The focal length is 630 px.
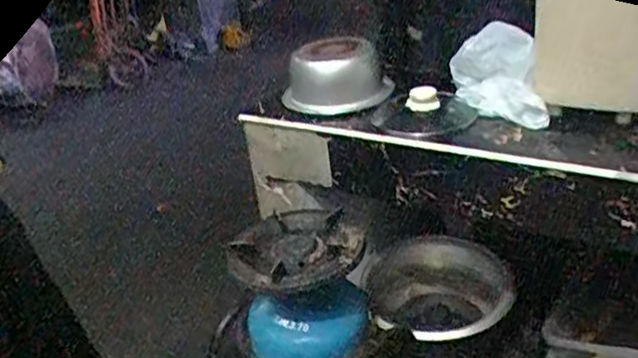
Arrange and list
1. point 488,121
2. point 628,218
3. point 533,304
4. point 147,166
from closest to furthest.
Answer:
point 628,218, point 488,121, point 147,166, point 533,304

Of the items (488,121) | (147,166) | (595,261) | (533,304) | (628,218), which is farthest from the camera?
(533,304)

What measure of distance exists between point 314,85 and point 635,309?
0.749 metres

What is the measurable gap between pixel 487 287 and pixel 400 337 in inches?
9.47

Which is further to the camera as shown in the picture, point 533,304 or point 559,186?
point 533,304

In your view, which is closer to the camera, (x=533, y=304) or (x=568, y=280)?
(x=568, y=280)

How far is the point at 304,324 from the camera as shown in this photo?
3.197 ft

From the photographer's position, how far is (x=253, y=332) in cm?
105.5

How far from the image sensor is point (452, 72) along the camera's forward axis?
3.746ft

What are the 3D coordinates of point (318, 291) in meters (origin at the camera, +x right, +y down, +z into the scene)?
(-0.001, 0.175, 0.974)

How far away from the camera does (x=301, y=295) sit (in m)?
0.962

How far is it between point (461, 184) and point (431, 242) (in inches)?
18.89

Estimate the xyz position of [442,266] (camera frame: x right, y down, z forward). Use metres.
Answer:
(0.303, 0.215, 1.541)

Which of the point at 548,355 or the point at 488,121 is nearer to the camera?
the point at 488,121

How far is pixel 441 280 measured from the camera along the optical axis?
1.571 m

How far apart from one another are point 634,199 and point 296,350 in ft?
1.824

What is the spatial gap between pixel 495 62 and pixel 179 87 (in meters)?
0.636

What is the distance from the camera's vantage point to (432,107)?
111.6 centimetres

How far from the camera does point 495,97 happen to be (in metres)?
1.090

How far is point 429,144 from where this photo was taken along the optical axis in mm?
1047

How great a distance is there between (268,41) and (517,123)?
0.512 meters

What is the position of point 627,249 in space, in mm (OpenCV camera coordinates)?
(490, 112, 999)

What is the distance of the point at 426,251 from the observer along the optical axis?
156.2cm
